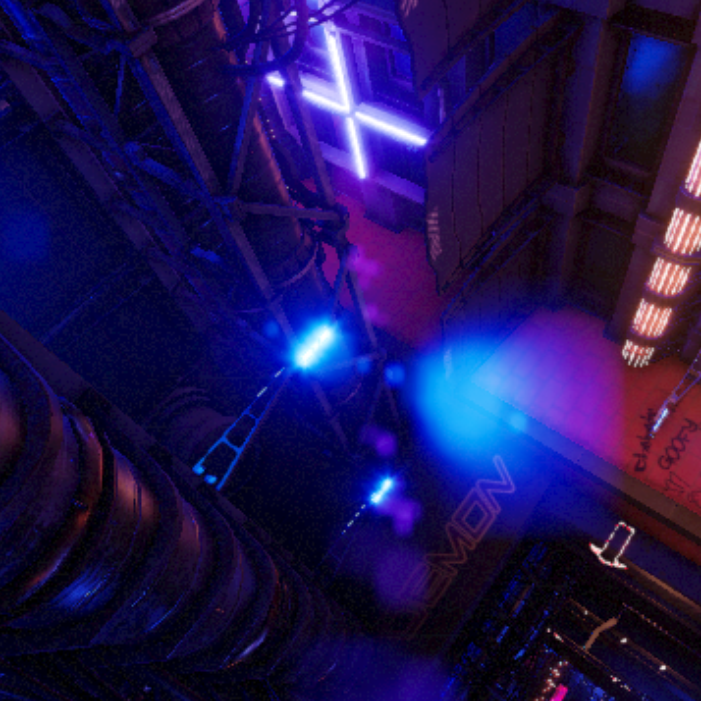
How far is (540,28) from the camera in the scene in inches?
442

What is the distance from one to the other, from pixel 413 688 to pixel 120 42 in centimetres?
1548

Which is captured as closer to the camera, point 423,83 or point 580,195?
point 423,83

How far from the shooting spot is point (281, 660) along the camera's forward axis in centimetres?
1046

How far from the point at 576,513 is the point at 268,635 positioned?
1158cm

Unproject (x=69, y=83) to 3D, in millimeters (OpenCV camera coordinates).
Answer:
(-4354, -4150, 10140)

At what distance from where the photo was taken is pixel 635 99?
12.6 meters

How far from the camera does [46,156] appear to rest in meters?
11.9

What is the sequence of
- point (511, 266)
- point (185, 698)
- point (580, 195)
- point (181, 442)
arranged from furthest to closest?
point (181, 442) > point (511, 266) > point (580, 195) > point (185, 698)

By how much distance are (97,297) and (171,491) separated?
10.0 metres

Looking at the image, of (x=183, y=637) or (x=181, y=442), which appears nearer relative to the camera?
(x=183, y=637)

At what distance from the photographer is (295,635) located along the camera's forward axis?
32.3ft

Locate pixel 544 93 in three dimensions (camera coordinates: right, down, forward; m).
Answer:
(3.91, -5.12, 12.56)

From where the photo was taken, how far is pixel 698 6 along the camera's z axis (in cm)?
1030

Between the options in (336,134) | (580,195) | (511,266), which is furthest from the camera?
(336,134)

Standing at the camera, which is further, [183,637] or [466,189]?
[466,189]

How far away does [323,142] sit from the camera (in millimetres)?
20333

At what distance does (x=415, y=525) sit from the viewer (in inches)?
718

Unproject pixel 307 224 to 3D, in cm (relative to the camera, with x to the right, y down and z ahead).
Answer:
(-79, -237, 1205)

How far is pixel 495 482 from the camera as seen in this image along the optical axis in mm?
18324

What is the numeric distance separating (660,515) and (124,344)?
46.0ft

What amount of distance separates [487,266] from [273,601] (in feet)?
30.9

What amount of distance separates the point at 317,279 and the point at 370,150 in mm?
7260
